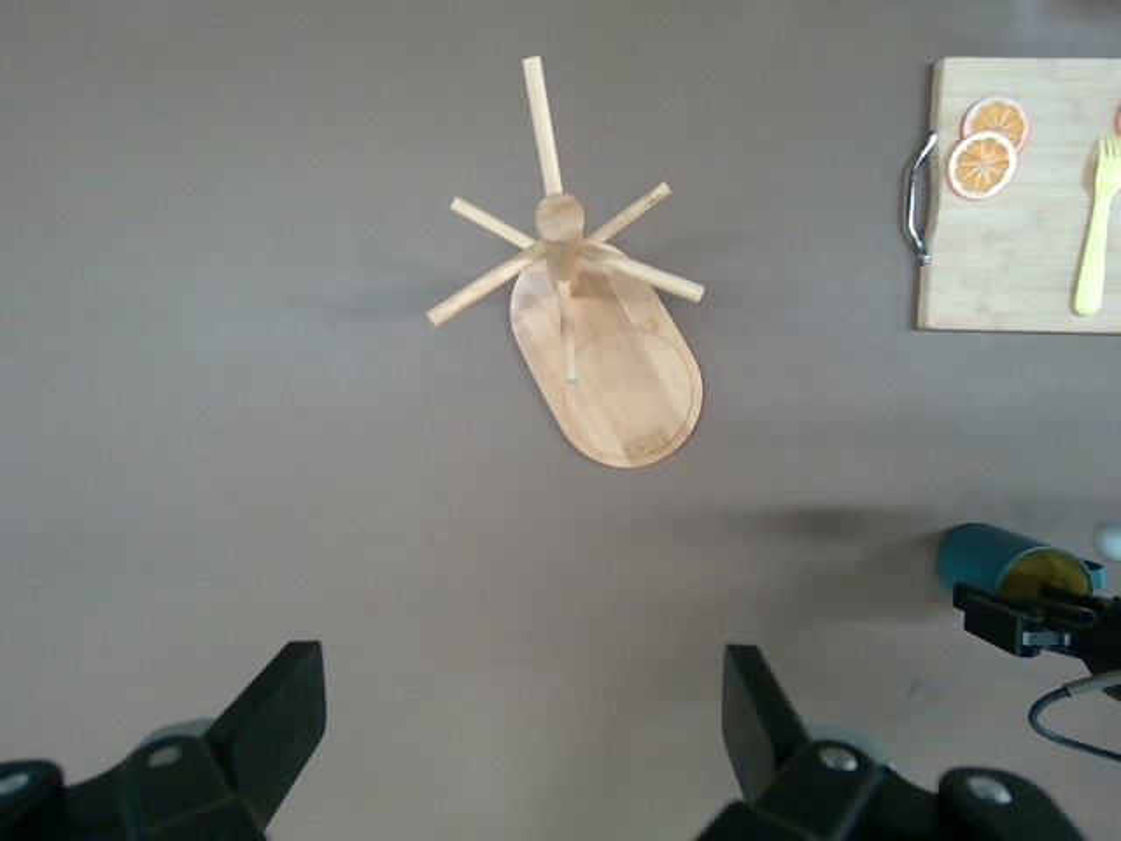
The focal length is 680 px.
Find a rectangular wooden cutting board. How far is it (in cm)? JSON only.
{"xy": [1006, 253], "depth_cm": 61.0}
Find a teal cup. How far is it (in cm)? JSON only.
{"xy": [1002, 561], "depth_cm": 56.3}
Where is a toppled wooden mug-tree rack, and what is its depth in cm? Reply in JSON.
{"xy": [608, 358], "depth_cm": 62.4}
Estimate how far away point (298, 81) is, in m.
0.611
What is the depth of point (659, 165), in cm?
61.9
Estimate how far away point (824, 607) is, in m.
0.658
